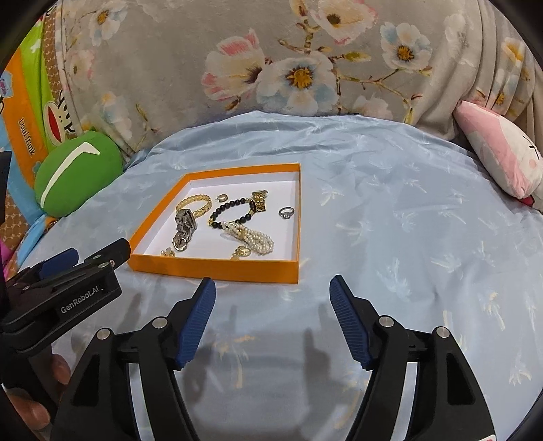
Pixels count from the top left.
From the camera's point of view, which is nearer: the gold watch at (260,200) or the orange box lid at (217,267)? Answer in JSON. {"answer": "orange box lid"}
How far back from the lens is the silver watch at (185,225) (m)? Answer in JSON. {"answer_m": 0.250}
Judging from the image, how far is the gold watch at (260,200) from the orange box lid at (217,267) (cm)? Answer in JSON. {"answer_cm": 12.6}
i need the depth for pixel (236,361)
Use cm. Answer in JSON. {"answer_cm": 13.4}
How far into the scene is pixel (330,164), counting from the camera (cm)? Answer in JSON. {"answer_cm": 37.3}
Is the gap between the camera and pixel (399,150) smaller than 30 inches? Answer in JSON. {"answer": true}
